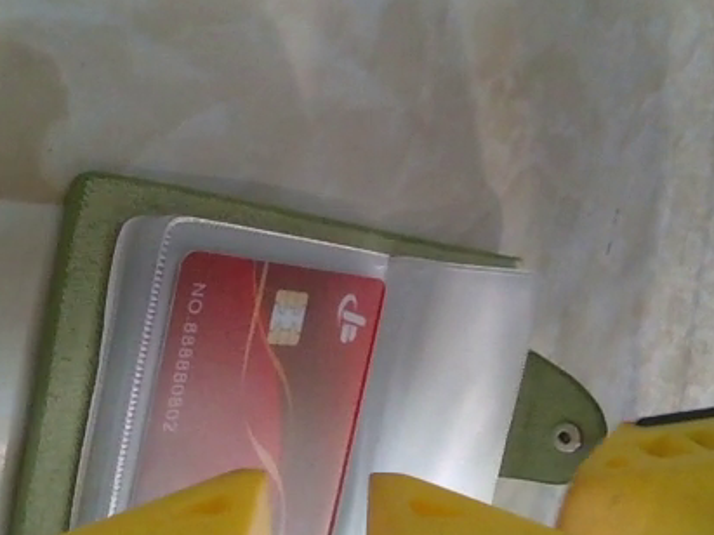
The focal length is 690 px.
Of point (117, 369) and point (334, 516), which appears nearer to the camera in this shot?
point (117, 369)

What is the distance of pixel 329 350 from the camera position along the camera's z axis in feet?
0.481

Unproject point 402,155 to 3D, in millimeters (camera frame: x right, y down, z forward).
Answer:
(11, -28, 174)

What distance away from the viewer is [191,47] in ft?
0.392

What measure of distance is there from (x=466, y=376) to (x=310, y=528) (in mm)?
71

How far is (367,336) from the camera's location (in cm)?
15.7

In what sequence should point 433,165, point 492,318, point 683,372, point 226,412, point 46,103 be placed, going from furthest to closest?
point 683,372 > point 492,318 > point 433,165 > point 226,412 > point 46,103

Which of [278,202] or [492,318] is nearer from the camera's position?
[278,202]

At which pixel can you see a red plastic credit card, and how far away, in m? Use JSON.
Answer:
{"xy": [275, 355], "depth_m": 0.135}

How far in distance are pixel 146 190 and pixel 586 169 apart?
196 mm

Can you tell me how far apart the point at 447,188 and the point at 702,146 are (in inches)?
10.05

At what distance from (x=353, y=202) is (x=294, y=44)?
41 millimetres

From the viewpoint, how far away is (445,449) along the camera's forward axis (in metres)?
0.204

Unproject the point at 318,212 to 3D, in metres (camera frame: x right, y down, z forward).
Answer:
(-0.009, -0.012, 0.155)

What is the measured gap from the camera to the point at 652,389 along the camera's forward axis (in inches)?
15.97

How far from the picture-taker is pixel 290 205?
5.81 inches

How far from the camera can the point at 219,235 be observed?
121 millimetres

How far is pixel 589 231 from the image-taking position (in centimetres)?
28.2
